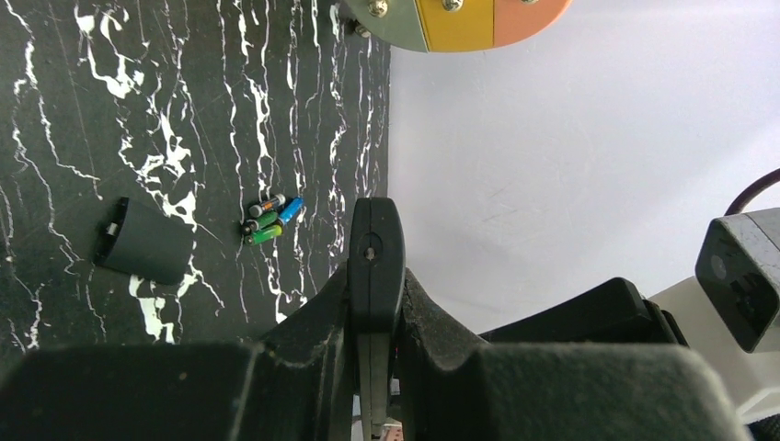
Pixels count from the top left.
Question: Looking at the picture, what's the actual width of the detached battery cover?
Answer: Roughly 3.8 cm.

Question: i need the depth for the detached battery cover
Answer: Approximately 22.4 cm.

